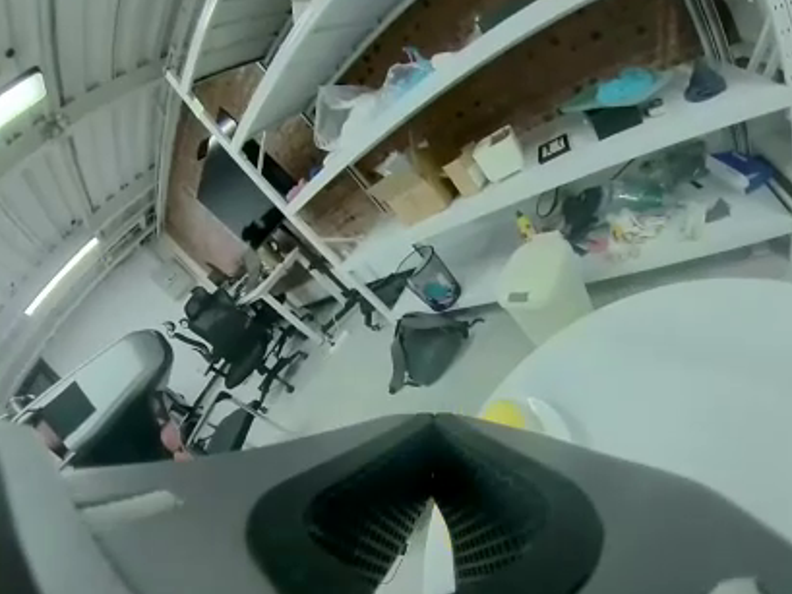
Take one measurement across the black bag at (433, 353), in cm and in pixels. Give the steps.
Actual size ≈ 31.9 cm
Opposite edges: (432, 382), (435, 316)
Size in pixels = √((435 − 432)² + (382 − 316)²) = 66 px
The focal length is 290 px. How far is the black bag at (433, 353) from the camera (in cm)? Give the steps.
Depth = focal length × actual size / size in pixels = 290 × 31.9 / 66 = 140.2 cm
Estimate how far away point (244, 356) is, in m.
2.161
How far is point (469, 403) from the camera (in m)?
1.121
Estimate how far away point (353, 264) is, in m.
1.518
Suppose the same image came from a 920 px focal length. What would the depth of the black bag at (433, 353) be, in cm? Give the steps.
Depth = focal length × actual size / size in pixels = 920 × 31.9 / 66 = 444.7 cm
